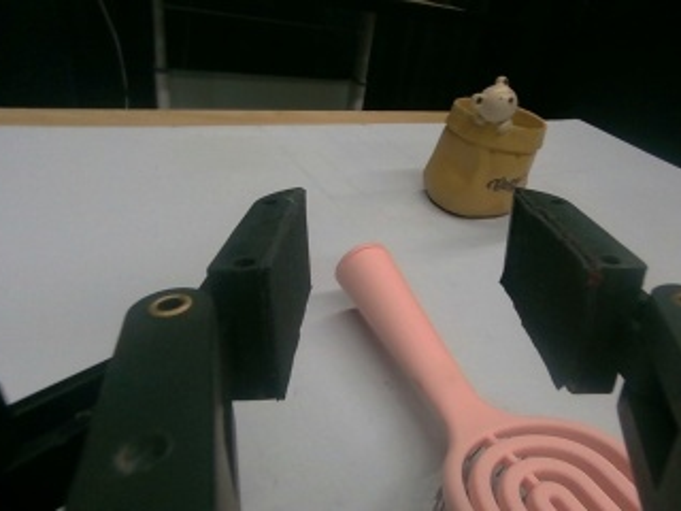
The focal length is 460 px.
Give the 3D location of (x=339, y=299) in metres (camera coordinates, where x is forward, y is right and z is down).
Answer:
(0.259, 0.000, 0.024)

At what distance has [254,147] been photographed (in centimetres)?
41.8

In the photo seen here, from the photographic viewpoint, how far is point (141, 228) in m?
0.288

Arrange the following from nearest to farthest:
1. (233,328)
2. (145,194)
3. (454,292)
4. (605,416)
(233,328) → (605,416) → (454,292) → (145,194)

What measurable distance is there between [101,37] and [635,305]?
5.701 ft

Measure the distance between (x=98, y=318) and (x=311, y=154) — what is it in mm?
250

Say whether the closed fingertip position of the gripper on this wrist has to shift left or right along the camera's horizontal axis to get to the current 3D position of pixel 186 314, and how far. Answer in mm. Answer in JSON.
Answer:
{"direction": "left", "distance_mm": 39}

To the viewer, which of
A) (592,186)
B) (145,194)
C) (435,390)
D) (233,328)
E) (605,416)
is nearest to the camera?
(233,328)

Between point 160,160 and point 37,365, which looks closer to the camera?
point 37,365

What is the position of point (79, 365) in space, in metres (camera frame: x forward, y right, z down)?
(0.199, -0.106, 0.045)

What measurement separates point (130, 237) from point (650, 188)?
21.13 inches

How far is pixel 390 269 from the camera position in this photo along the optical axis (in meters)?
0.224

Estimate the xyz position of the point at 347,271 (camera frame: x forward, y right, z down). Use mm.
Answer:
(228, 4, 8)

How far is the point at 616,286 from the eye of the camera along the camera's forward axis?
0.074 metres

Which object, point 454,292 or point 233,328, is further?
point 454,292

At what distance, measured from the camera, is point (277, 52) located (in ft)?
5.758

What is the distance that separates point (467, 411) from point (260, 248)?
0.124 m

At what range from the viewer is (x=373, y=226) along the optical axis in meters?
0.333

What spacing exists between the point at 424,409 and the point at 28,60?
1.657 m

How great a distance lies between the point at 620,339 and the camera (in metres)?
0.077

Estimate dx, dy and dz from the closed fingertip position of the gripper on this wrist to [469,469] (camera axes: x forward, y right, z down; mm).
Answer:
(45, 28, 77)

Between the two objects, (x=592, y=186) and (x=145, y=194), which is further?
(x=592, y=186)

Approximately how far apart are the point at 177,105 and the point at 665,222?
1.619 meters

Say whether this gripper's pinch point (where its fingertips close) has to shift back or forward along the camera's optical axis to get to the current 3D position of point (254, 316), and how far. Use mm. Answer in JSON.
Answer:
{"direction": "back", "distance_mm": 25}

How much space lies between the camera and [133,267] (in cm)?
25.7

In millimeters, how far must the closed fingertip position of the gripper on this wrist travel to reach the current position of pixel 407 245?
213

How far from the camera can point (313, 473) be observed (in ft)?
0.564
